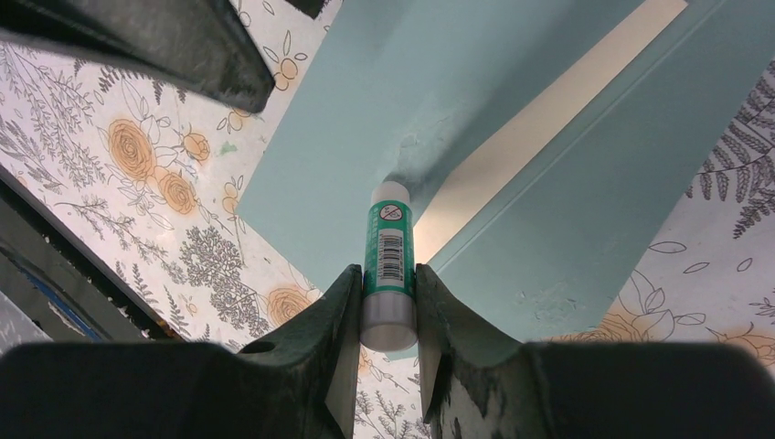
* **the glue stick @ (388, 328) width:** 1.8 cm.
* **the glue stick @ (388, 328) to the thin cream strip @ (493, 164) straight line:** 8.6 cm.
